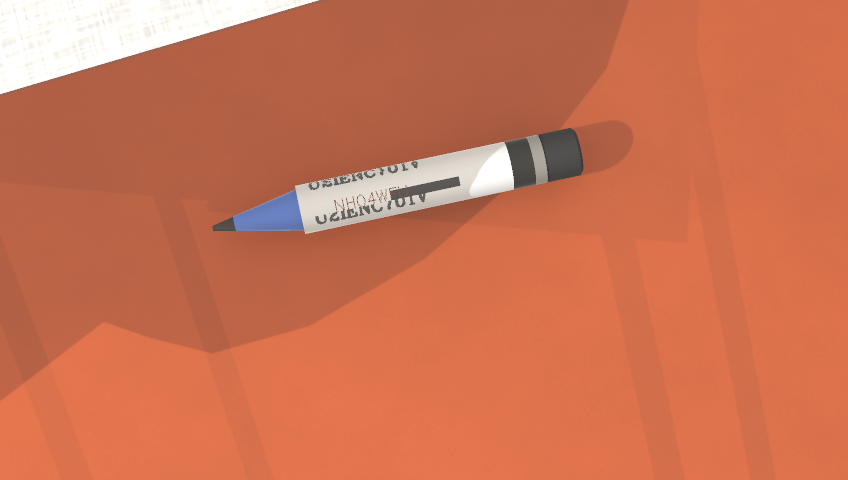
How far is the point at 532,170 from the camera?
0.563 meters

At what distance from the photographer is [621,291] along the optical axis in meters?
0.567

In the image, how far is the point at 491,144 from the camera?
0.569 metres

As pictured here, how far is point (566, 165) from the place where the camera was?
0.565 meters

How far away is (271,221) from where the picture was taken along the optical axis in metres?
0.561

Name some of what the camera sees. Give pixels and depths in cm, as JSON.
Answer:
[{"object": "marker", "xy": [417, 185], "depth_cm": 56.0}]

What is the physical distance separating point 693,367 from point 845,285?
0.061 metres

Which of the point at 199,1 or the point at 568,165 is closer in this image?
the point at 568,165

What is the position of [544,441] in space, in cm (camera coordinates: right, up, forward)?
(4.1, -6.8, 55.3)

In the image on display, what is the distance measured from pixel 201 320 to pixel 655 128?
0.569 ft

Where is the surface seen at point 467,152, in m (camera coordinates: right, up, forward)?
(0.015, 0.030, 0.566)

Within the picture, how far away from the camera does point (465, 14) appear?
23.45 inches

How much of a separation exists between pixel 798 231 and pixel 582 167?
0.260 ft

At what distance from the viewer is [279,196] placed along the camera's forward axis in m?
0.565

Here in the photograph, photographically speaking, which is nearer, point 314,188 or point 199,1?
point 314,188

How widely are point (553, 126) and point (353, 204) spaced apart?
79 millimetres

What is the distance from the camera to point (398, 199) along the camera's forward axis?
22.08 inches
